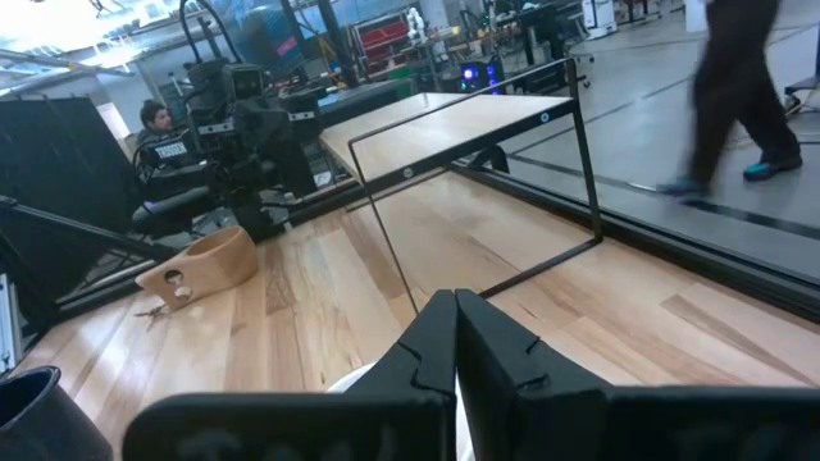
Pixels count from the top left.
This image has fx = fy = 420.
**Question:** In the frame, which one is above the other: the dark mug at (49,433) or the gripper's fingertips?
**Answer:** The gripper's fingertips.

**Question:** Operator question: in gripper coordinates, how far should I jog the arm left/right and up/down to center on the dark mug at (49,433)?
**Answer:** Left 10.5 in, down 7.1 in.

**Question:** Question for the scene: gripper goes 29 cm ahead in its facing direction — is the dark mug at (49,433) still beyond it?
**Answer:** No.

